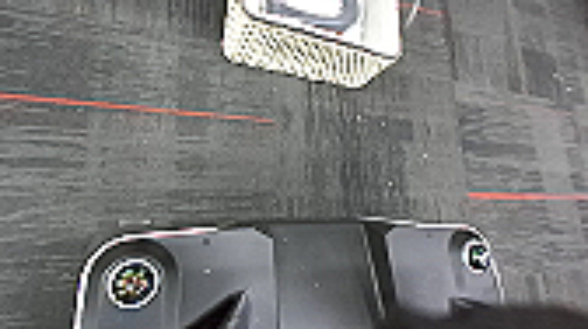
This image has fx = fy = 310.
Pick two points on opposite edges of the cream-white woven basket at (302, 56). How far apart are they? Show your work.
Real size ~ 37.0 cm
Opposite edges: (226, 28), (364, 79)
Size in the image = sqrt((364 - 226)**2 + (79 - 28)**2) = 147 px
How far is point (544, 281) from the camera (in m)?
1.020
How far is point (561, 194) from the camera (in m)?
1.143
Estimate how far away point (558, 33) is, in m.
1.357
